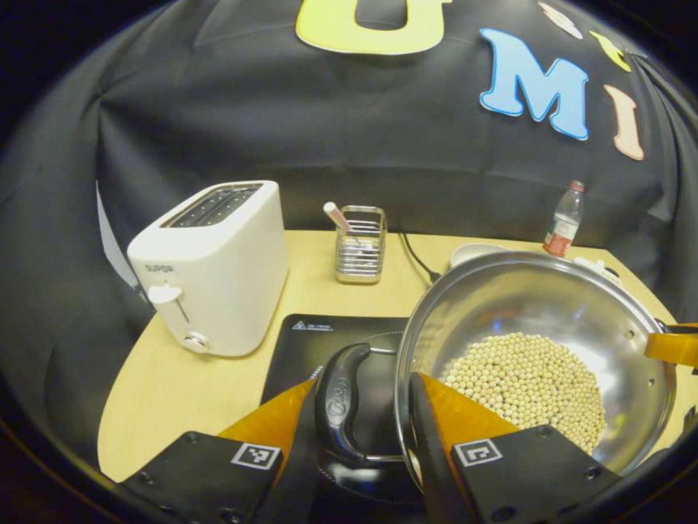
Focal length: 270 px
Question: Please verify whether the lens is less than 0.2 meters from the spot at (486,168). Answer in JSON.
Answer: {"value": false}

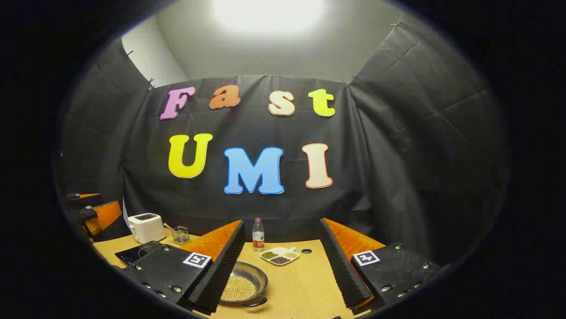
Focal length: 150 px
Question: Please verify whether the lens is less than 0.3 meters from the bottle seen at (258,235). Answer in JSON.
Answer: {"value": false}

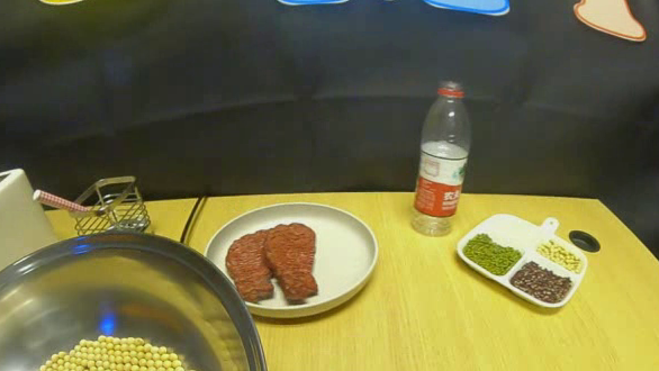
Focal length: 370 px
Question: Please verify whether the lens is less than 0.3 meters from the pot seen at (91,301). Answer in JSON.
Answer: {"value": true}

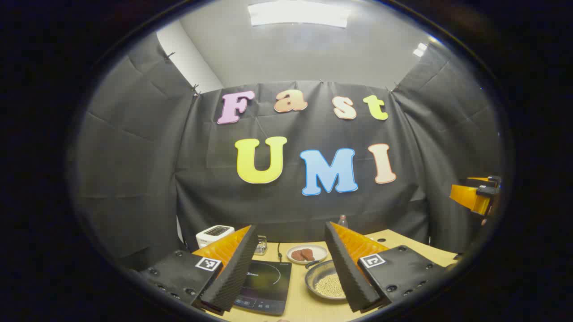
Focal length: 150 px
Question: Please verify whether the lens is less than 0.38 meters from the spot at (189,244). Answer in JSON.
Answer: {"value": false}

